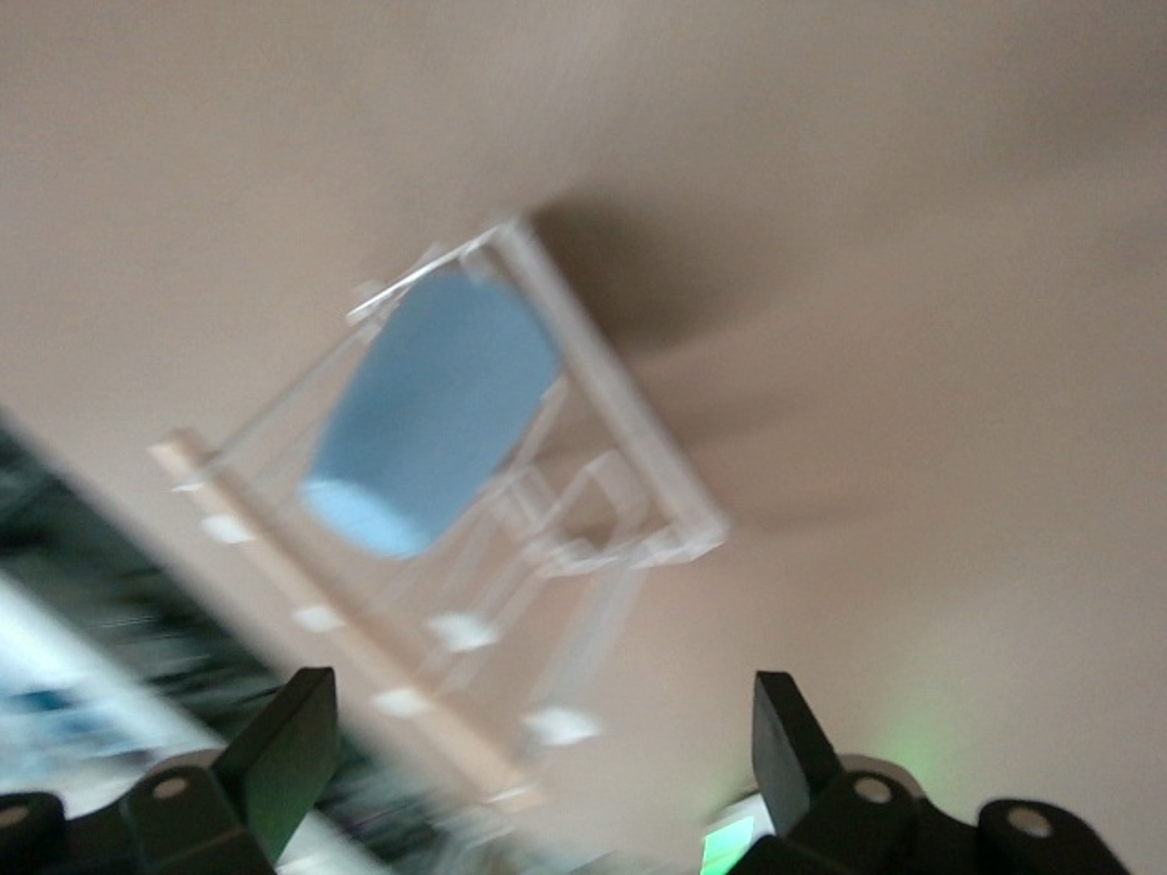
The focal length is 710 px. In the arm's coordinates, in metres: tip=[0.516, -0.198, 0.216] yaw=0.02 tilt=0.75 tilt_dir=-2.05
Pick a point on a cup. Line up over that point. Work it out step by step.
Cup: at (438, 412)
Where the gripper would land: (764, 274)
Offset right in the image ≈ -0.092 m
Offset up in the image ≈ -0.012 m
Image right, in the arm's axes = (cos(yaw), sin(yaw)) = (cos(0.02), sin(0.02)) = (1.000, 0.020)
Image up, in the arm's axes = (-sin(yaw), cos(yaw)) = (-0.020, 1.000)
Move = offset right × image right + offset up × image up = -0.092 × (1.000, 0.020) + (-0.012) × (-0.020, 1.000) = (-0.092, -0.014) m
Target = tip + move = (0.516, -0.198) + (-0.092, -0.014) = (0.424, -0.212) m
Distance to move = √((-0.092)² + (-0.014)²) = 0.093 m
Lined up before moving (within 0.02 m)? 0.093 ≥ 0.02, so no
